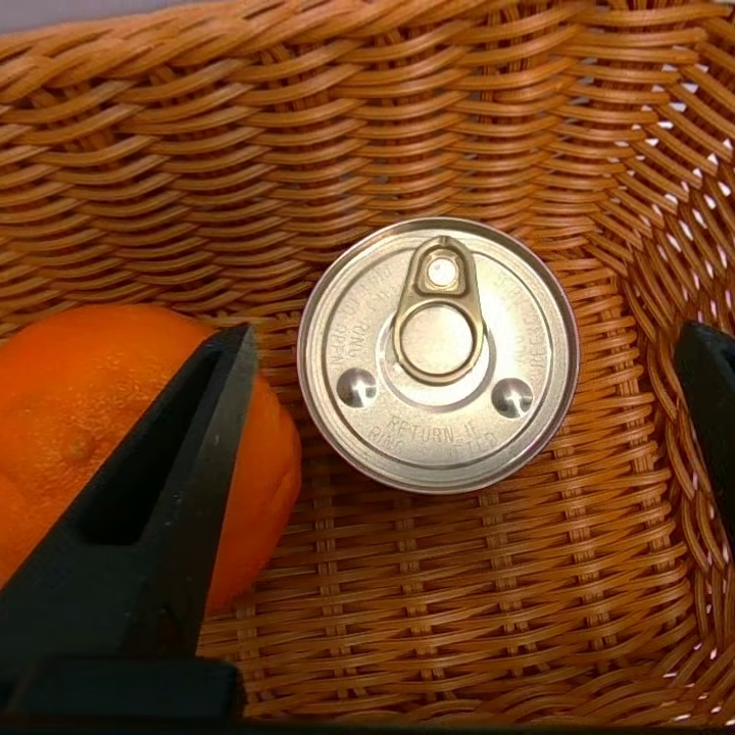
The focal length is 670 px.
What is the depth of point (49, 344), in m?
0.144
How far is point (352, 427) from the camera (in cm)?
17.0
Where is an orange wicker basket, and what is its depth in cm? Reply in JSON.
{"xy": [157, 156], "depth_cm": 16.2}
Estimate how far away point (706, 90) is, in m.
0.165
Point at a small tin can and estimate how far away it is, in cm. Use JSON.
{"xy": [438, 353], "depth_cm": 17.3}
